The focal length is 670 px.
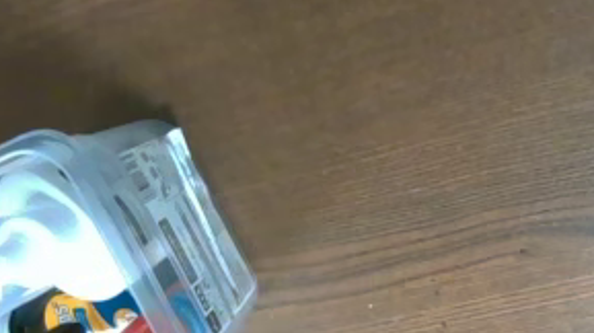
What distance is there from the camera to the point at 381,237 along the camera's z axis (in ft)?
1.118

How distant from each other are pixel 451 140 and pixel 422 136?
0.047ft

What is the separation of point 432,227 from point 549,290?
0.219ft

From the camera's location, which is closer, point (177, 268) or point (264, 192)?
point (177, 268)

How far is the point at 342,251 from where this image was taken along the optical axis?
1.145ft

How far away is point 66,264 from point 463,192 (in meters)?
0.175

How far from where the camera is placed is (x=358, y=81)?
0.323m

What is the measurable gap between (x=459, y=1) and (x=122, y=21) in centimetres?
16.9

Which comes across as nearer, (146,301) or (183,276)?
(146,301)

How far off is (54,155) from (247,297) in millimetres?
131

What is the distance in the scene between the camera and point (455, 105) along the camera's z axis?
312 millimetres

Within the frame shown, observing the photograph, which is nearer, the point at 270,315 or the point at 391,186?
the point at 391,186

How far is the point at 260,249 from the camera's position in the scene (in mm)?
362

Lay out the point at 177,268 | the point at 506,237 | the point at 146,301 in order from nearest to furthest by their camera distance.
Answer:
1. the point at 146,301
2. the point at 177,268
3. the point at 506,237

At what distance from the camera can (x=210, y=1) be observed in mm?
334

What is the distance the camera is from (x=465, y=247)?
0.329m

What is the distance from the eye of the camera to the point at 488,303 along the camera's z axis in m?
0.334

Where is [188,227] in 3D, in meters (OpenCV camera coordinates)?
(-0.047, 0.027, 0.315)

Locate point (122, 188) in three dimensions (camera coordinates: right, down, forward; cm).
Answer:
(-6.8, 0.8, 28.3)

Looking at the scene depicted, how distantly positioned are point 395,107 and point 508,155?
0.059m

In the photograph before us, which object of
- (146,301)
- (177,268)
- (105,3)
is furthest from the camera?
(105,3)

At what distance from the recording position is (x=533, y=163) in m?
0.308

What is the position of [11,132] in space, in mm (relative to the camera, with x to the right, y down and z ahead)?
(-149, -19, 385)
